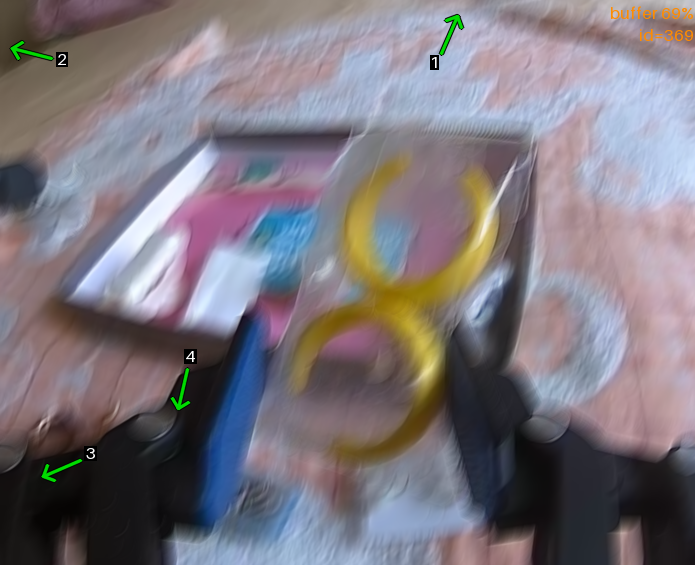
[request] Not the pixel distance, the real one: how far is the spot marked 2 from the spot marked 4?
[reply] 285.3 centimeters
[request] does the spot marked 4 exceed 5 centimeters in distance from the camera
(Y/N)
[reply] Y
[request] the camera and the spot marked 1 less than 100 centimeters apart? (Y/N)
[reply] Y
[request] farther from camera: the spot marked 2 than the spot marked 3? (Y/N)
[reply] Y
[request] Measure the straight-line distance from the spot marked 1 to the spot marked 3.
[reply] 79.2 centimeters
